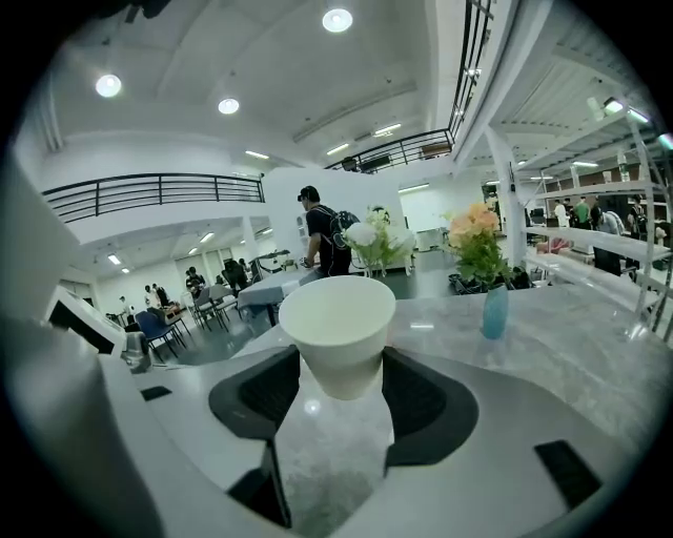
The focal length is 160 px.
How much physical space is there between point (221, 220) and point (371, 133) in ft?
17.719

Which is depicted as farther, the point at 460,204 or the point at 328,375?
the point at 460,204

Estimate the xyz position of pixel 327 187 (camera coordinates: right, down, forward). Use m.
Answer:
(-0.300, -2.012, 3.559)

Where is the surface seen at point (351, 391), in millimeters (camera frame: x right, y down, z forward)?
(8, 80, 91)

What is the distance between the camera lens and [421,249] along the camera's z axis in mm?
4796

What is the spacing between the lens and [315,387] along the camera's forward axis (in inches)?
10.98

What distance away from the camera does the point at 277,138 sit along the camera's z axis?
4642 mm

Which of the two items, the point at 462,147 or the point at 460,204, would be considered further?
the point at 460,204

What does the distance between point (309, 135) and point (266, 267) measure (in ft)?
17.175

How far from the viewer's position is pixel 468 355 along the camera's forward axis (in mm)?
247

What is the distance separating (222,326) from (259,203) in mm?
3585

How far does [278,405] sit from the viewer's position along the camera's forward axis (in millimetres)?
65

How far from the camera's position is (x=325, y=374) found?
0.084 meters

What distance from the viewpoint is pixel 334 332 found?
0.232ft

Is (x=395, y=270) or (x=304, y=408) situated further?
(x=395, y=270)

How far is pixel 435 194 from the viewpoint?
422.5 cm

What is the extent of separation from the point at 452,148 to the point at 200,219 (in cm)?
666.9

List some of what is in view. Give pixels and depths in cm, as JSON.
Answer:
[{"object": "cup", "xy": [337, 315], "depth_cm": 8.1}]
